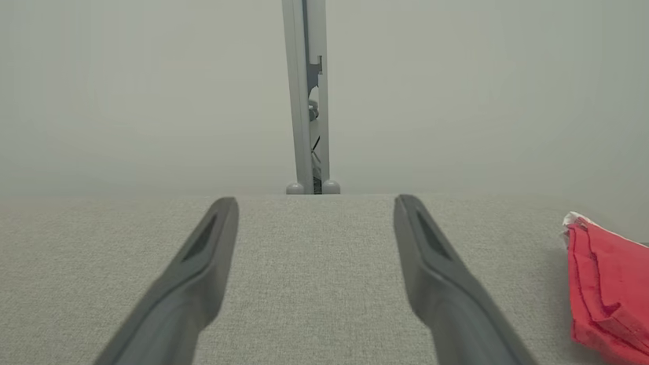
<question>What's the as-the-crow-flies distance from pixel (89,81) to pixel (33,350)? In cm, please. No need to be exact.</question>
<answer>They're about 59 centimeters apart.</answer>
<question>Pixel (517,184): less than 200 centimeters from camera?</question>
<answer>yes</answer>
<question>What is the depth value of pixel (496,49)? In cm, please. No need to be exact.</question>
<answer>About 70 centimeters from the camera.</answer>
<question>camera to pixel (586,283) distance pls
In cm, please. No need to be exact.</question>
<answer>It's 30 centimeters away.</answer>
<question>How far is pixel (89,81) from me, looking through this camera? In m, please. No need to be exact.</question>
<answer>Roughly 0.73 meters.</answer>
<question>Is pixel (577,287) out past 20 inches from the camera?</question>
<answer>no</answer>
